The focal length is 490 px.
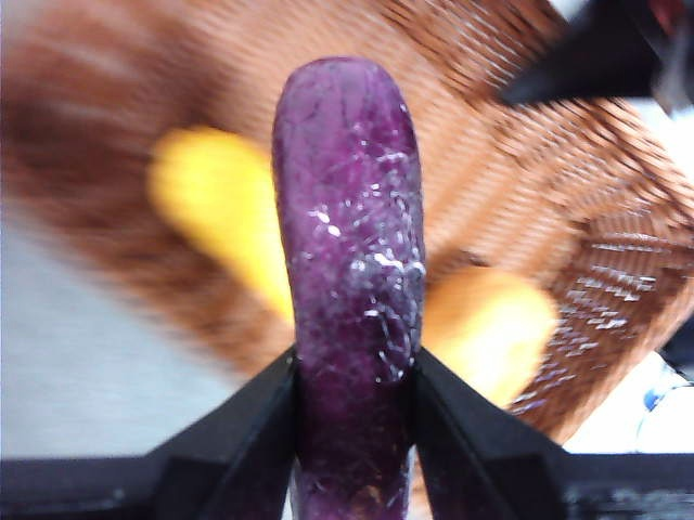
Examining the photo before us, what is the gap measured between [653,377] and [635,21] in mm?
342

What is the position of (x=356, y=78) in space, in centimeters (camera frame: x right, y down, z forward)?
(0.0, -3.4, 9.1)

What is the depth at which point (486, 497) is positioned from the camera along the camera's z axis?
0.08 metres

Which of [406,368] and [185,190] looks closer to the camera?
[406,368]

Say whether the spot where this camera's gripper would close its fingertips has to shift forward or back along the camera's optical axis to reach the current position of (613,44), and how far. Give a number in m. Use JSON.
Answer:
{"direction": "forward", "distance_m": 0.059}

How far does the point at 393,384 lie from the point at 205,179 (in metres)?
0.17

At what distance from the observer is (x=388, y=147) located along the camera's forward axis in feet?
0.29

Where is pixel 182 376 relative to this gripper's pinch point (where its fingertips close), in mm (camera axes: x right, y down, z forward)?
(-105, 44, 169)

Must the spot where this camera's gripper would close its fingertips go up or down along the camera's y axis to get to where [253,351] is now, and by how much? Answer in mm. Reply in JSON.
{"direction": "down", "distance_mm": 21}

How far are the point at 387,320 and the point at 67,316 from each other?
25.7 centimetres

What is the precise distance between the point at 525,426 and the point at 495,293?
7.19 inches

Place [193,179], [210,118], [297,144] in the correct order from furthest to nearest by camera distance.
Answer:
[210,118], [193,179], [297,144]

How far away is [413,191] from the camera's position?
0.09 meters

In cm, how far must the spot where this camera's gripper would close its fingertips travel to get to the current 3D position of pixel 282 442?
3.9

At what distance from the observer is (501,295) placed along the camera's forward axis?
0.27 metres

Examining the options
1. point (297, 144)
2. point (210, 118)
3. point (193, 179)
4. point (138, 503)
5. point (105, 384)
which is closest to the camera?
point (138, 503)

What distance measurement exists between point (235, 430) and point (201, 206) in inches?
6.92

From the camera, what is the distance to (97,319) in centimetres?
29.0

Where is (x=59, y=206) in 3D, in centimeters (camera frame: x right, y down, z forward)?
(-12.8, -2.3, 21.4)

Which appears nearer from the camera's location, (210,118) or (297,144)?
(297,144)

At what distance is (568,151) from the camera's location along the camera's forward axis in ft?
0.91

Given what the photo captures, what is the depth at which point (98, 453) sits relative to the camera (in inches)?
3.15

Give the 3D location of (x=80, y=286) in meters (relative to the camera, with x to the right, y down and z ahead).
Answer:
(-0.160, 0.015, 0.289)

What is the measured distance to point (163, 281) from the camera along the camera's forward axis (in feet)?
0.77

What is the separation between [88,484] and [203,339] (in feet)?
0.54

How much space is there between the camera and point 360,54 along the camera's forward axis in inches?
10.70
